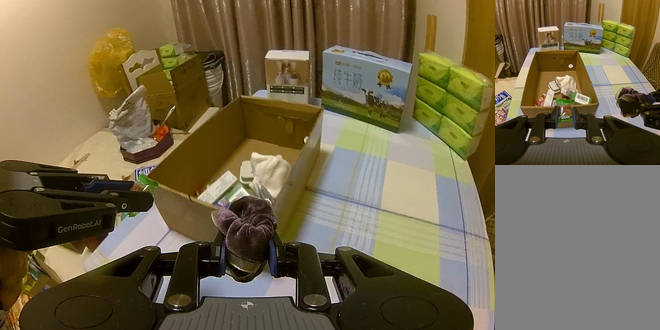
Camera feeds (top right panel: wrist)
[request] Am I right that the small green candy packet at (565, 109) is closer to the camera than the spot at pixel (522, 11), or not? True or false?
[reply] True
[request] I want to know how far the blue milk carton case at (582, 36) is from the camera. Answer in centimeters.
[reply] Somewhere near 69.8 cm.
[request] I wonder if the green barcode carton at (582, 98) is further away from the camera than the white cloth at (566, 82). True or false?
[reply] False
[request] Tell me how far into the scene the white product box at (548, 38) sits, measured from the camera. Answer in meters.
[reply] The camera is 0.624 m from the white product box at (548, 38).
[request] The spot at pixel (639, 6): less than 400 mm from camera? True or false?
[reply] False
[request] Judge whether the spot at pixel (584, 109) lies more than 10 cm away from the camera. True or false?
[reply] True
